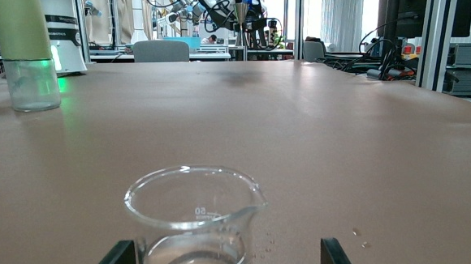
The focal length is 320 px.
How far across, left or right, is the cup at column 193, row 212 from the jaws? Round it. left: 3 cm
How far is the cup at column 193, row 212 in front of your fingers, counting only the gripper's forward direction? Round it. 6 cm
